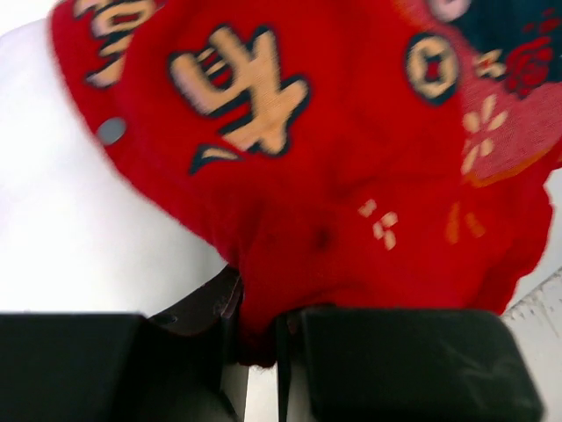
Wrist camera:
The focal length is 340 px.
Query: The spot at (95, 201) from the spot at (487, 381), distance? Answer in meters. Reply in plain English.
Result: The real-world distance between the spot at (95, 201) and the spot at (487, 381) is approximately 0.382 m.
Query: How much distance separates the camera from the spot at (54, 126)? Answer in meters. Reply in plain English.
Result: Seen from the camera, the spot at (54, 126) lies at a depth of 0.339 m.
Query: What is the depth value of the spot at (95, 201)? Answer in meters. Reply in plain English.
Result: Looking through the camera, the spot at (95, 201) is about 0.345 m away.
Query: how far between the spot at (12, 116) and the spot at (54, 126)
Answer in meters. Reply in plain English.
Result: Measured point to point, the spot at (12, 116) and the spot at (54, 126) are 0.041 m apart.
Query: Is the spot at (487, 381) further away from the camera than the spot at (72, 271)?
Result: No
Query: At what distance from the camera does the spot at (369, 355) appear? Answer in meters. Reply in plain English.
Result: The distance between the lens and the spot at (369, 355) is 0.029 m.
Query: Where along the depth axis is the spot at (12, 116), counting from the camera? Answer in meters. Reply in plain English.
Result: The camera sees the spot at (12, 116) at a depth of 0.333 m.
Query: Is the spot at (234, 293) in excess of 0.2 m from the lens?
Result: No
